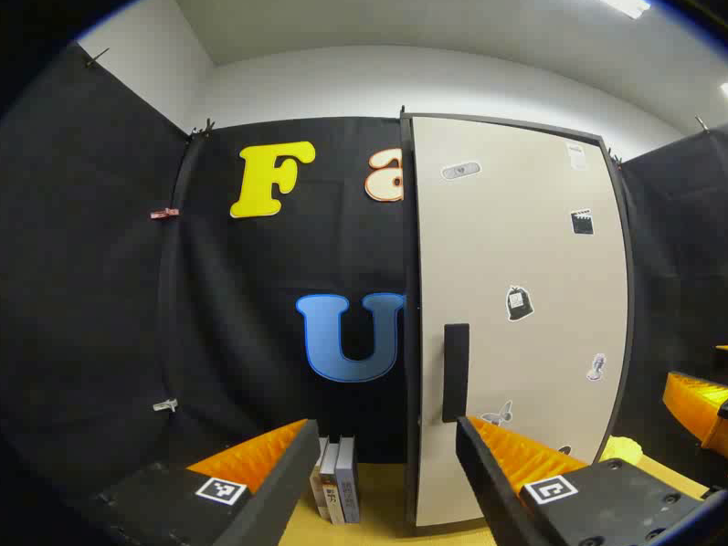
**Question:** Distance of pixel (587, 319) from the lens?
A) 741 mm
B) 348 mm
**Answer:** B

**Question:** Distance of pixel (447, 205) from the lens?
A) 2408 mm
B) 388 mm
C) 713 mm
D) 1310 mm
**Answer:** B

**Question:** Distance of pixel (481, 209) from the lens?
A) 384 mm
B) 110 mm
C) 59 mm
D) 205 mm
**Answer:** A

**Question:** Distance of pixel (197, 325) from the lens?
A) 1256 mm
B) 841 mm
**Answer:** B

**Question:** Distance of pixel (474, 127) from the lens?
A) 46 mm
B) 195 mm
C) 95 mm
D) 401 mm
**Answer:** D

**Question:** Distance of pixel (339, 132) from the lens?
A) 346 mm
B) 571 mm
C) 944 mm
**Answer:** C

